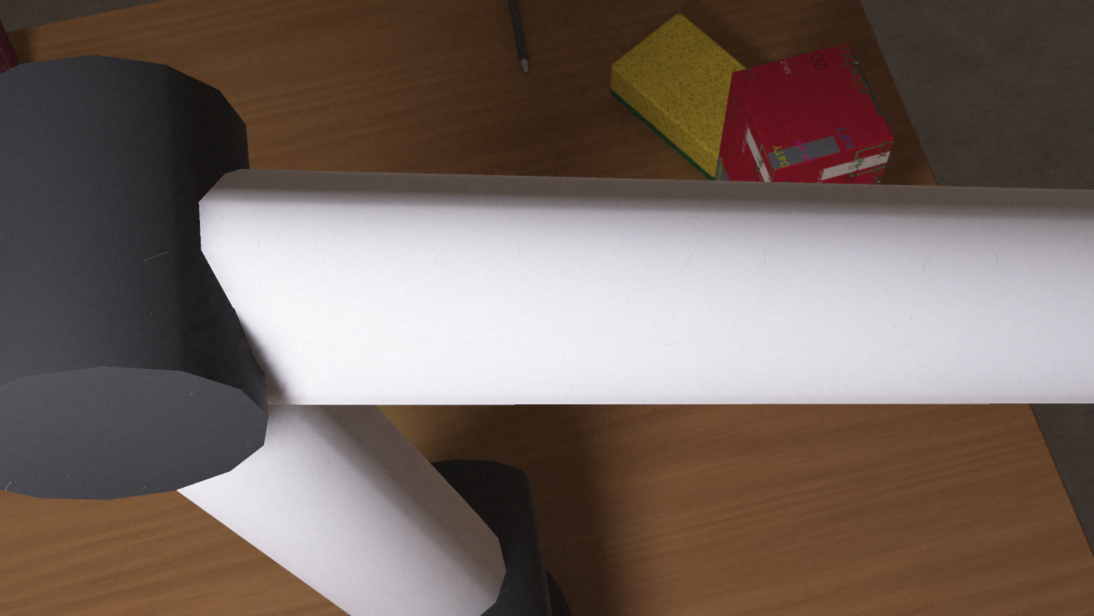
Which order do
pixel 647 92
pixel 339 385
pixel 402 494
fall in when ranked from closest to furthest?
pixel 339 385 < pixel 402 494 < pixel 647 92

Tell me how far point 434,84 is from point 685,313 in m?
0.69

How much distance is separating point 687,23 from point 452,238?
2.253ft

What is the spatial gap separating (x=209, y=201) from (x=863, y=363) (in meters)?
0.23

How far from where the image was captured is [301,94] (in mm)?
1225

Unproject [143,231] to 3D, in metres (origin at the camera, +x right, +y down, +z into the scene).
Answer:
(-0.126, -0.024, 0.531)

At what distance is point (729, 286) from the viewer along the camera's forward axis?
57.6 centimetres

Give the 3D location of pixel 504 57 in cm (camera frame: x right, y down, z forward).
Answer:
(-3.1, -18.3, 123.9)

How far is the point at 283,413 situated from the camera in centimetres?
62.8

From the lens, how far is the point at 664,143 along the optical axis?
1.21 m

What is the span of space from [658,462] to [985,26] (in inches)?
43.78

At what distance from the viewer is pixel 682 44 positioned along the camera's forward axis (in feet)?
3.94

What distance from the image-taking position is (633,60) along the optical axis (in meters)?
1.20

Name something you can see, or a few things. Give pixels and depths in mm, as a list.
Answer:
- sponge [679,89]: 1185 mm

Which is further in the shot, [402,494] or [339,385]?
[402,494]

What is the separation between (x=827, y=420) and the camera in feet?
3.63

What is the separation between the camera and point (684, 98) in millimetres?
1181

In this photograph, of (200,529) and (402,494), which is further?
(200,529)
